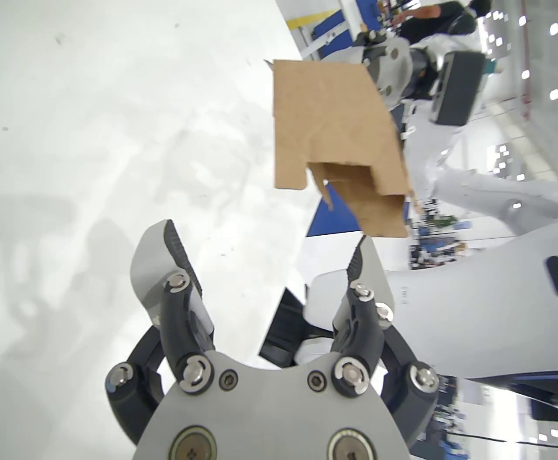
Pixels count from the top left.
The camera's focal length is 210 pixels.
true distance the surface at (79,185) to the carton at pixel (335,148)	9.3 in
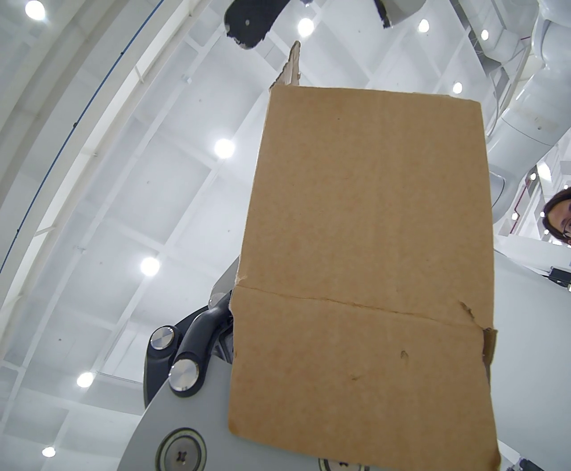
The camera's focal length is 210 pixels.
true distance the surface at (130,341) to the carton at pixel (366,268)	202.3 in
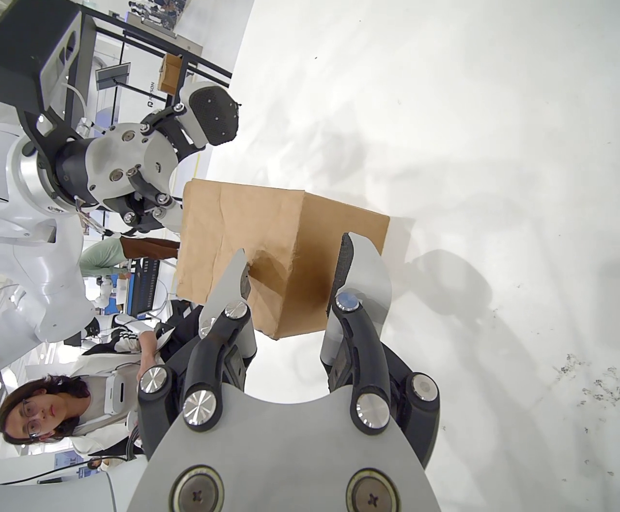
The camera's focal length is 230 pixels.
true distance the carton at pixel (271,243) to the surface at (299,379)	6.7 in
